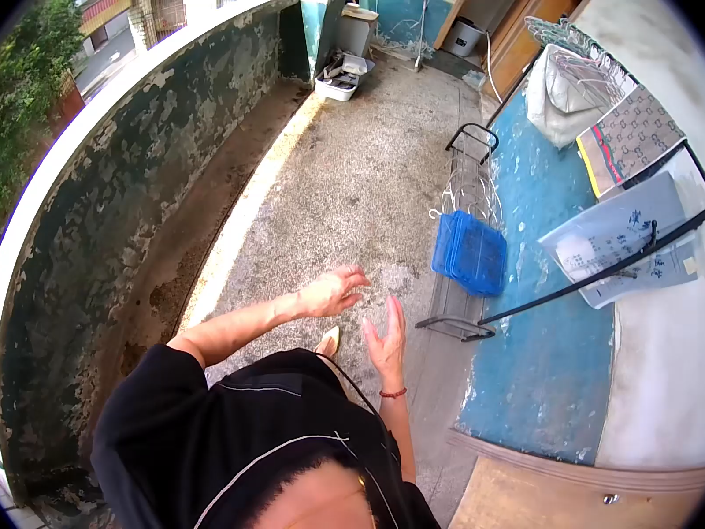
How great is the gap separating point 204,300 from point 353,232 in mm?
937

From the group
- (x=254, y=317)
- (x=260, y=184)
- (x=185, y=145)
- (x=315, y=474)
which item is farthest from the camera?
(x=260, y=184)

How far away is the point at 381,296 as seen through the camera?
59.60 inches

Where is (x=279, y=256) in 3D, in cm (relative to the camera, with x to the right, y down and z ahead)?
(-40.0, -4.4, 146.3)

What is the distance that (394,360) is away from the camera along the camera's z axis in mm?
447

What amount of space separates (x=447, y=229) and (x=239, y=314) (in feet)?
4.07

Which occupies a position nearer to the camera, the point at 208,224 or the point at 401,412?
the point at 401,412

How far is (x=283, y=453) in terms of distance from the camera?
0.569 ft

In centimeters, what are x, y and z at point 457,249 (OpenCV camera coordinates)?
(54.5, -8.3, 134.3)

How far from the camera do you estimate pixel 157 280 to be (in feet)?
4.11

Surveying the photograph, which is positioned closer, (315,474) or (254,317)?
(315,474)

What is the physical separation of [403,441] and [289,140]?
73.66 inches

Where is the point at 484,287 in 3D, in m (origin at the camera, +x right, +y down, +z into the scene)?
(0.717, 0.121, 1.349)

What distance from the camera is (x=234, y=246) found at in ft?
4.64

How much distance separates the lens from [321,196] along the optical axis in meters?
1.62

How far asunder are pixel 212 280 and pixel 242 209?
46.2cm

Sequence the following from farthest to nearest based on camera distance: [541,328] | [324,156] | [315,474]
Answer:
[324,156]
[541,328]
[315,474]

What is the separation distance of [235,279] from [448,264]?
3.688ft

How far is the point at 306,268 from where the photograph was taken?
57.65 inches

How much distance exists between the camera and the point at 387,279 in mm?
1540

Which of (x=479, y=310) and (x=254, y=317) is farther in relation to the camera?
(x=479, y=310)

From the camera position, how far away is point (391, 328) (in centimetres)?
46.5

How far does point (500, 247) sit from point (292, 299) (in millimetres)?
1411
